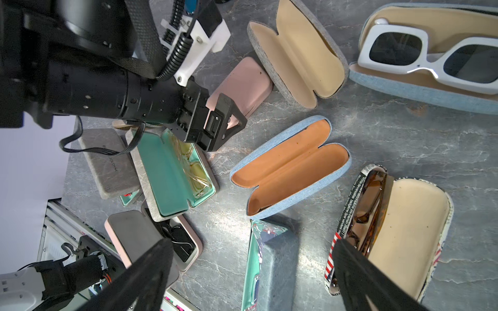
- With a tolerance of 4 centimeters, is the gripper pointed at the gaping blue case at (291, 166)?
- no
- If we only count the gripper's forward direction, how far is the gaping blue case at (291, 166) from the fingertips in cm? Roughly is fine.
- roughly 17 centimeters
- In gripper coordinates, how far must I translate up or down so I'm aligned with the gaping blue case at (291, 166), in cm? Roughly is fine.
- 5 centimeters down
